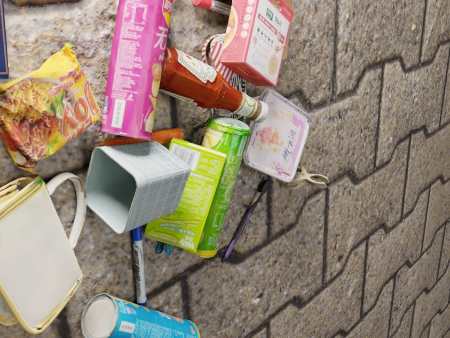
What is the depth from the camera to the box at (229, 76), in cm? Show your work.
Edges: (217, 34), (232, 118)
Real span across the view ≈ 13.7 cm
Span in pixels = sqrt((232 - 217)^2 + (118 - 34)^2) = 85 px
Focal length ≈ 490 px
Distance from the camera = focal length * real span / span in pixels = 490 * 13.7 / 85 = 79.0 cm
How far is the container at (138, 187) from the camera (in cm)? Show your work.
Edges: (85, 181), (187, 181)
Real span across the view ≈ 13.7 cm
Span in pixels = 187 - 85 = 102 px
Distance from the camera = focal length * real span / span in pixels = 490 * 13.7 / 102 = 65.8 cm
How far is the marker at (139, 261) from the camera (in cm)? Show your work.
Edges: (136, 228), (141, 305)
Real span across the view ≈ 12.0 cm
Span in pixels = sqrt((141 - 136)^2 + (305 - 228)^2) = 77 px
Distance from the camera = focal length * real span / span in pixels = 490 * 12.0 / 77 = 76.4 cm
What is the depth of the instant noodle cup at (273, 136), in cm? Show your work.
Edges: (286, 98), (265, 174)
Real span across the view ≈ 14.3 cm
Span in pixels = sqrt((286 - 265)^2 + (174 - 98)^2) = 79 px
Distance from the camera = focal length * real span / span in pixels = 490 * 14.3 / 79 = 88.7 cm
